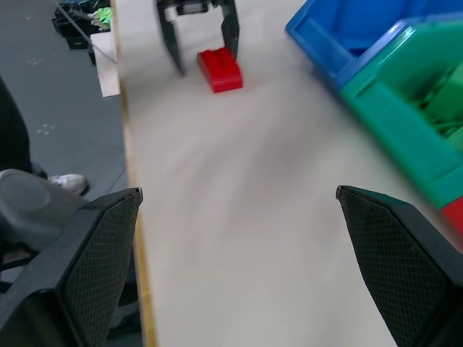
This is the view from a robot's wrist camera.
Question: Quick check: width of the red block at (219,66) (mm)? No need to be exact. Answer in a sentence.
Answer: A gripper closing on the red block at (219,66) needs an opening of about 35 mm.

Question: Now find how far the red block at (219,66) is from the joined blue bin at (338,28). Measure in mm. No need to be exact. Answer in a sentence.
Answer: The vector from the joined blue bin at (338,28) to the red block at (219,66) has a length of 141 mm.

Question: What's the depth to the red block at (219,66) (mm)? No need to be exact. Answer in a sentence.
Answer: The red block at (219,66) appears at a camera distance of 288 mm.

